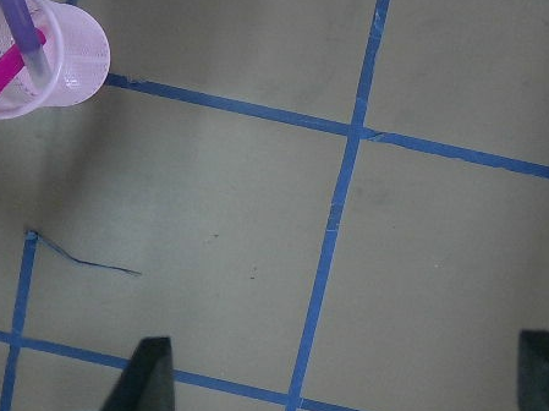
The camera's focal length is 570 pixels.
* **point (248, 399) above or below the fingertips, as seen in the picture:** below
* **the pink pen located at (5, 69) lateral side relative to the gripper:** left
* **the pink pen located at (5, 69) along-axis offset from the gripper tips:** 214 mm
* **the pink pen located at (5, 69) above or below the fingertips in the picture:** above
